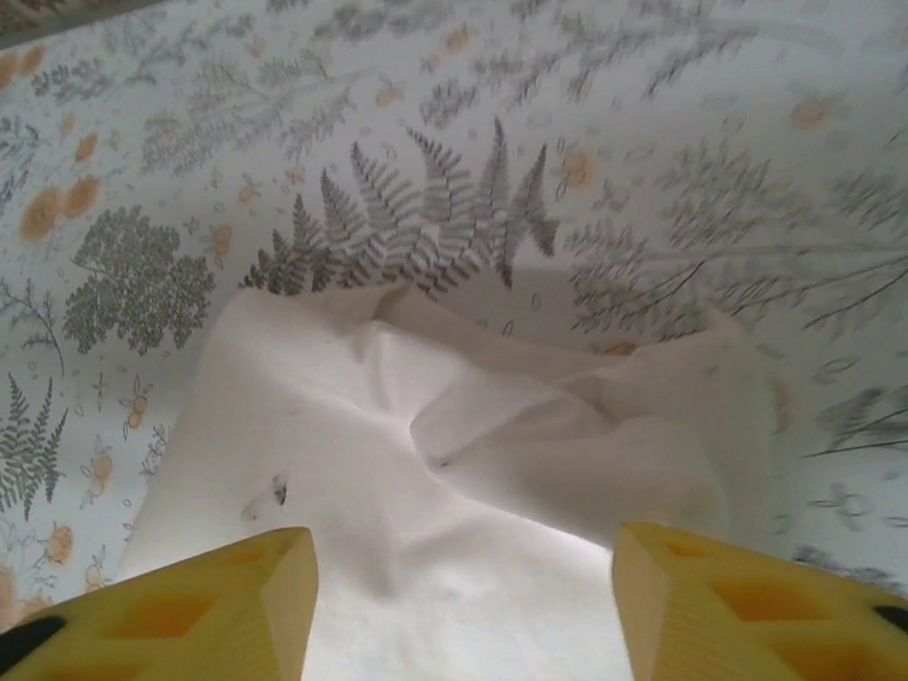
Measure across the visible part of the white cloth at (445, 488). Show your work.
Physical size ≈ 19.1 cm
Opposite edges: (158, 472), (767, 507)
Size in pixels = √((767 − 158)² + (507 − 472)²) = 610 px
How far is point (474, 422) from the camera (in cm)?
15.1
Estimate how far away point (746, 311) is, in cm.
17.6
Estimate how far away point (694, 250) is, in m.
0.188
